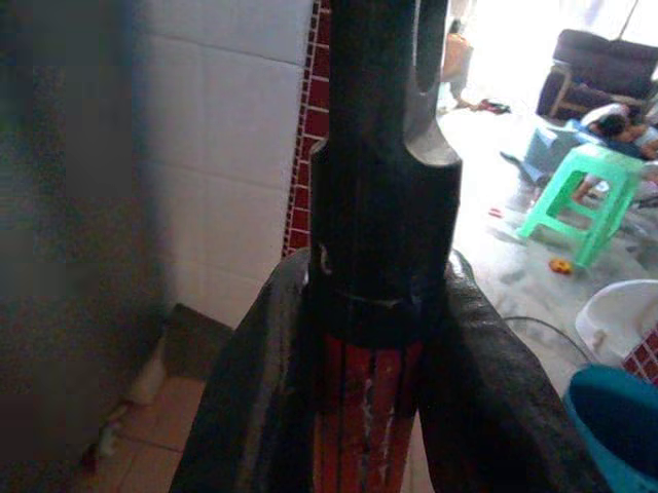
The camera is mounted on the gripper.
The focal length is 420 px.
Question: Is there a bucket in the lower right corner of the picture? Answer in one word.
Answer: Yes

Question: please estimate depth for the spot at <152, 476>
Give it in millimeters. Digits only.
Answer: 805

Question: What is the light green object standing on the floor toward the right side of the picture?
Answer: A plastic stool

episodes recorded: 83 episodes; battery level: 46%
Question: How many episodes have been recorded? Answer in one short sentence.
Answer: 83 episodes have been recorded.

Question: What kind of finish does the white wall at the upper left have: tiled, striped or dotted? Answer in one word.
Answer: Tiled

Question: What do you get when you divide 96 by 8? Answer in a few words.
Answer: It is 12

